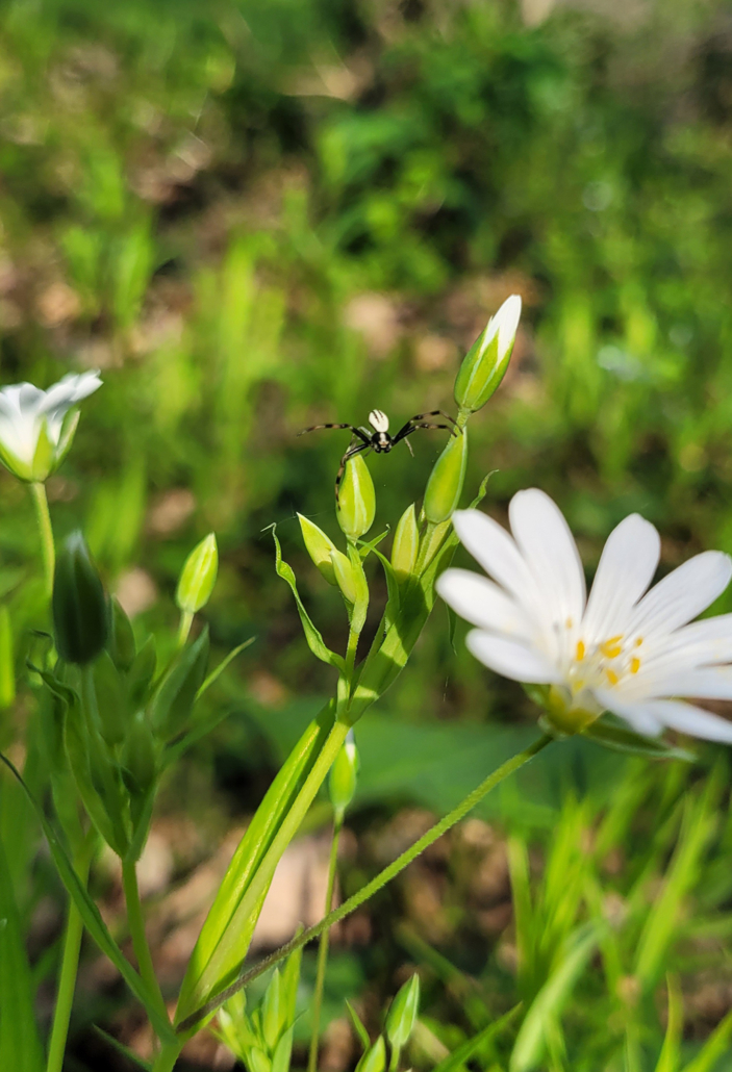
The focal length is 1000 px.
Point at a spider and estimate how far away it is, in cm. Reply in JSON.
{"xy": [382, 435], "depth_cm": 9.3}
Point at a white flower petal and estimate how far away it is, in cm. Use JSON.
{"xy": [549, 559], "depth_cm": 7.3}
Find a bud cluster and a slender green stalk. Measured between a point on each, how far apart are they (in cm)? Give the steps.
Bud cluster: pixel (118, 692), depth ~ 7.5 cm
Slender green stalk: pixel (372, 885), depth ~ 7.1 cm
Gap across the image ~ 2.3 cm
Depth gap = 7.5 - 7.1 = 0.4 cm
Total distance = sqrt(gap across the image**2 + depth gap**2) = sqrt(2.3**2 + 0.4**2) = 2.3 cm
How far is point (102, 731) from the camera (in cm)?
7.5
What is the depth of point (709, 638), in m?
0.075
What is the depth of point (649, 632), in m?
0.079
